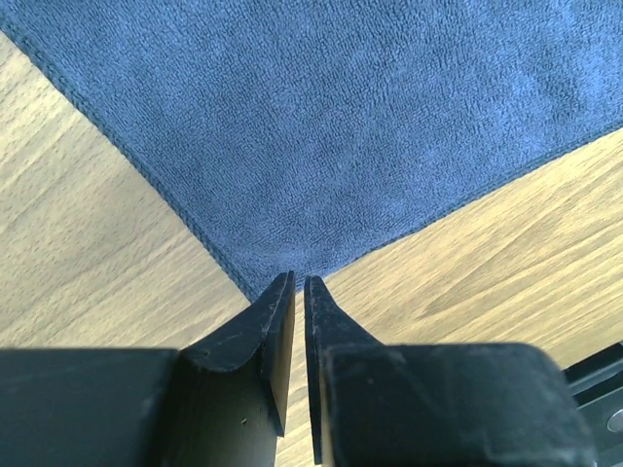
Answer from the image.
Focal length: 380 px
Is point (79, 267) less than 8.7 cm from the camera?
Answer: no
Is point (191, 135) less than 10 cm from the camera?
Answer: no
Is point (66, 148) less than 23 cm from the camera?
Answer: yes
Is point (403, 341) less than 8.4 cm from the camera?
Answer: no
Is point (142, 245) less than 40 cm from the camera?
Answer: yes
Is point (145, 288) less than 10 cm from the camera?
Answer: no
